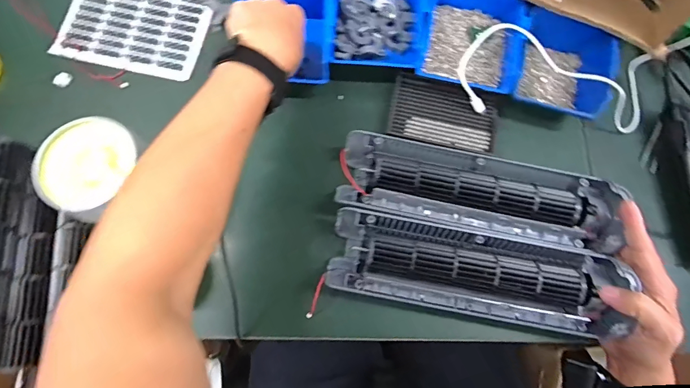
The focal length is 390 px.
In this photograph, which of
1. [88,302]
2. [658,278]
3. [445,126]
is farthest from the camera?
[445,126]

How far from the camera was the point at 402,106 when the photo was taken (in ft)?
1.635

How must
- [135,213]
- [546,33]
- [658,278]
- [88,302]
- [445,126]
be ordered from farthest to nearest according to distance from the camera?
[546,33] > [445,126] > [658,278] > [135,213] > [88,302]

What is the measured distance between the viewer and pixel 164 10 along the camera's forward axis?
0.538m

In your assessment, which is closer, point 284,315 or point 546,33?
point 284,315

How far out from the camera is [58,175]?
33.3cm

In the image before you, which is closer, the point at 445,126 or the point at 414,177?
the point at 414,177

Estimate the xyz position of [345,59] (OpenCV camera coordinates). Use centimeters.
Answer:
(0.1, -17.2, 49.1)

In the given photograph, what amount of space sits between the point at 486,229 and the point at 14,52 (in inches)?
25.45

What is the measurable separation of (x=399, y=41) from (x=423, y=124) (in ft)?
0.406

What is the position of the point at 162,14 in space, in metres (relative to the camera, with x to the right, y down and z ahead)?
(-0.253, -0.249, 0.536)

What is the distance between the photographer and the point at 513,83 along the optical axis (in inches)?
18.23

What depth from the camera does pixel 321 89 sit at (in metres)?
0.506

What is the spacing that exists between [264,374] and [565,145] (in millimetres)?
517

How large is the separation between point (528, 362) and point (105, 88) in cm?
80.0

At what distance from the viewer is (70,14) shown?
0.532 meters

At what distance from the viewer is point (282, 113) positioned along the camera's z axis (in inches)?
19.73

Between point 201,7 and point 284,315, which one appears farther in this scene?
point 201,7

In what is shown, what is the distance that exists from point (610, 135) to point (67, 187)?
0.626m

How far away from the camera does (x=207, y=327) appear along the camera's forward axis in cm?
42.9

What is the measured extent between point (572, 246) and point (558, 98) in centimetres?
21.2

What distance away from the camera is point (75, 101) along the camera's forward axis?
49.4 centimetres

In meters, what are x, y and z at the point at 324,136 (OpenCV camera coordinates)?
(-0.027, -0.076, 0.505)
